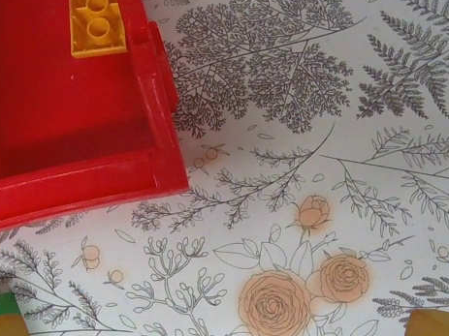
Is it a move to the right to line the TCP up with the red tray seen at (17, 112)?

no

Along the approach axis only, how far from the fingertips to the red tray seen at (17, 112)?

approximately 16.1 centimeters

